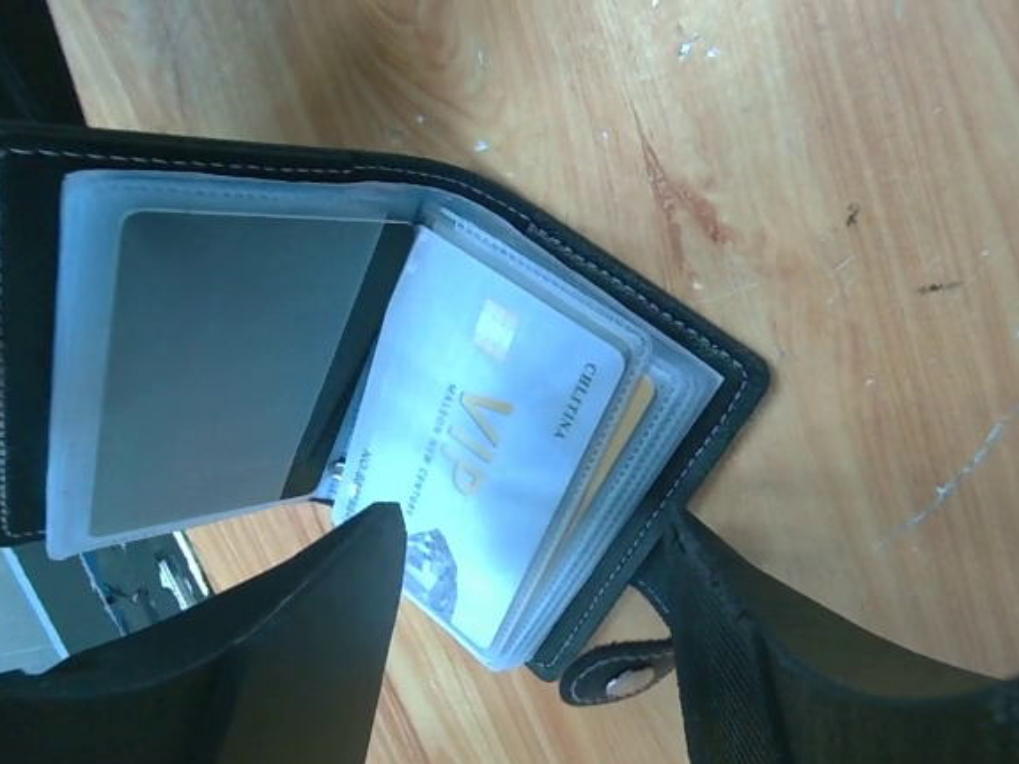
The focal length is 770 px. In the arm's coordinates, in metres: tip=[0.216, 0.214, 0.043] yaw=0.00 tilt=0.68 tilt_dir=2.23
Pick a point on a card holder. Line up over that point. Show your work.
Card holder: at (23, 158)
Going straight down, the gripper lands at: (552, 498)
Error right in the image ≈ -0.050 m
Error up in the image ≈ 0.068 m
Image right, in the arm's axes = (cos(yaw), sin(yaw)) = (cos(0.00), sin(0.00)) = (1.000, 0.000)
Image up, in the arm's axes = (-sin(yaw), cos(yaw)) = (0.000, 1.000)
Move = error right × image right + error up × image up = -0.050 × (1.000, 0.000) + 0.068 × (0.000, 1.000) = (-0.050, 0.068) m
Goal = tip + move = (0.216, 0.214) + (-0.050, 0.068) = (0.166, 0.282) m
Distance to move = √((-0.050)² + 0.068²) = 0.084 m
Lined up before the move (within 0.02 m)? 0.084 ≥ 0.02, so no
